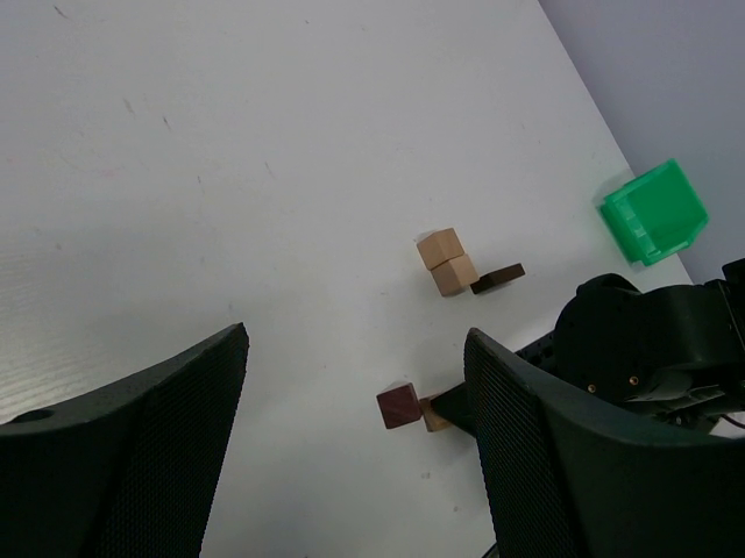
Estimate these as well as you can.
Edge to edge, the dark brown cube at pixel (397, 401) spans 3.2 cm.
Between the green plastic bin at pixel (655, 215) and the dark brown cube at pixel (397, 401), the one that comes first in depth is the dark brown cube.
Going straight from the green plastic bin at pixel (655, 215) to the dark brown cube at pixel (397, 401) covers 64.7 cm.
